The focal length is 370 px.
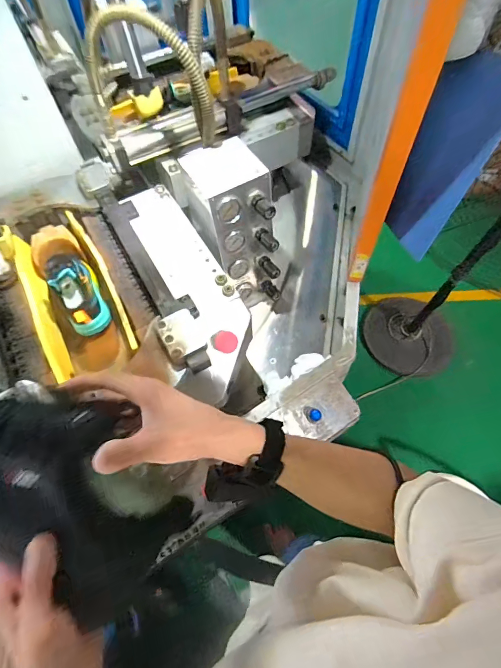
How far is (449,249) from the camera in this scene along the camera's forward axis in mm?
1090

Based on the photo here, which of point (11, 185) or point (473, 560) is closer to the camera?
point (473, 560)

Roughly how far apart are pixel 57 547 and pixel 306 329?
701mm

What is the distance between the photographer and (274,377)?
83.9 centimetres

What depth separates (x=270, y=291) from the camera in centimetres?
90.4

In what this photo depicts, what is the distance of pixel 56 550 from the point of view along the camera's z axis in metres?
0.296

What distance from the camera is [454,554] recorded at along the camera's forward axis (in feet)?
0.779

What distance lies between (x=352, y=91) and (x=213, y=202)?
0.612 metres

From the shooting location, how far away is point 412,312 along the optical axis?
5.204ft

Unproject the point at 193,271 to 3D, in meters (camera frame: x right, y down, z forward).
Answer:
(-0.111, -0.120, 0.710)

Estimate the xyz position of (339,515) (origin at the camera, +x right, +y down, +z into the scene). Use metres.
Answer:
(0.091, 0.184, 0.372)

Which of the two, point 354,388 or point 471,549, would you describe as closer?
point 471,549

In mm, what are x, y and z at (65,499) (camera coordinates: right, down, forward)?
(-154, 138, 305)

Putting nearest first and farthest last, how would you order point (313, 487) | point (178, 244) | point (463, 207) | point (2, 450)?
point (2, 450), point (313, 487), point (178, 244), point (463, 207)

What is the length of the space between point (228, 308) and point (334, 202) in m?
0.610

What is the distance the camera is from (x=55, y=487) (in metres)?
0.303

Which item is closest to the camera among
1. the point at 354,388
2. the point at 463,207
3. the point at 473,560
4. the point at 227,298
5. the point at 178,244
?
the point at 473,560

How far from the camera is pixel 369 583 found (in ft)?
1.074

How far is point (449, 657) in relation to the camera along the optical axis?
0.203 m

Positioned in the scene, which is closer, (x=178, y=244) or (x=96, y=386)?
(x=96, y=386)

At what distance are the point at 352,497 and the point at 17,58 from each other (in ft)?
2.958

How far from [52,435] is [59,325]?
51.3cm

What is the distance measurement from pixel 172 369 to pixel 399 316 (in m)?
1.317
